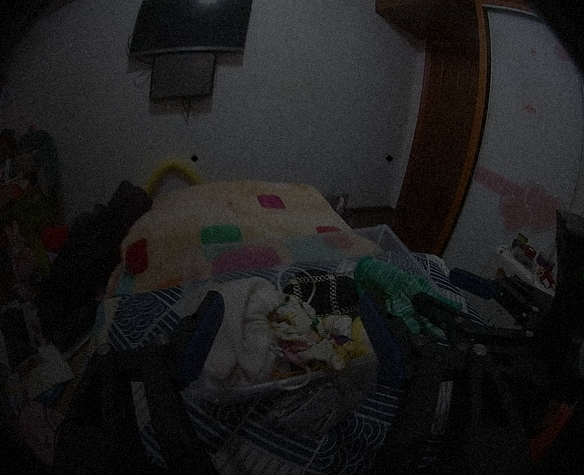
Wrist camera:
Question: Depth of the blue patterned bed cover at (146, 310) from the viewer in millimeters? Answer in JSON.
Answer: {"value_mm": 225}

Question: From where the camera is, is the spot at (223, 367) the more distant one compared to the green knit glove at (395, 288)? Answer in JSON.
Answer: {"value": false}

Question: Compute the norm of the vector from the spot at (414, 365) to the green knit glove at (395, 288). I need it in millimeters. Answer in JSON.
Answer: {"value_mm": 143}

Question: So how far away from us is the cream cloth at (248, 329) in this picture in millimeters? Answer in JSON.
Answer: {"value_mm": 163}

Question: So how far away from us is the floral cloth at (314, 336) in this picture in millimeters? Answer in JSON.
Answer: {"value_mm": 156}

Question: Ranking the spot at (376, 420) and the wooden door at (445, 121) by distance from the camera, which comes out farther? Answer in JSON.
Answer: {"value": "wooden door at (445, 121)"}

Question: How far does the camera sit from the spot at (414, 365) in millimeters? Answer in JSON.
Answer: {"value_mm": 63}

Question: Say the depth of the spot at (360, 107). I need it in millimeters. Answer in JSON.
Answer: {"value_mm": 1576}

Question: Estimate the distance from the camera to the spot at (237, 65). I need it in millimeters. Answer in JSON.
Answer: {"value_mm": 1082}

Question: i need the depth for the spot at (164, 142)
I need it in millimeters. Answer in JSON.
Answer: {"value_mm": 1159}

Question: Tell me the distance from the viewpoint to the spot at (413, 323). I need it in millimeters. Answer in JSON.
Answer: {"value_mm": 158}

